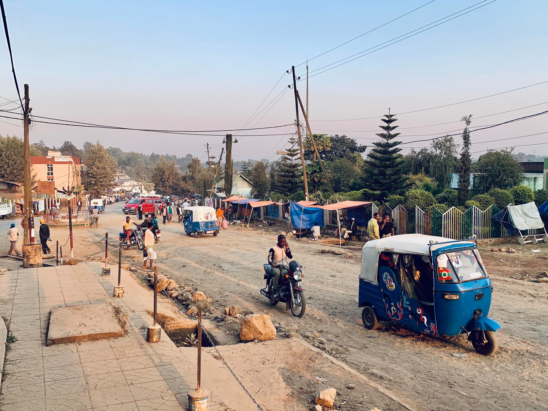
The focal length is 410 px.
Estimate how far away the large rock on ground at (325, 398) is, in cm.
470.3
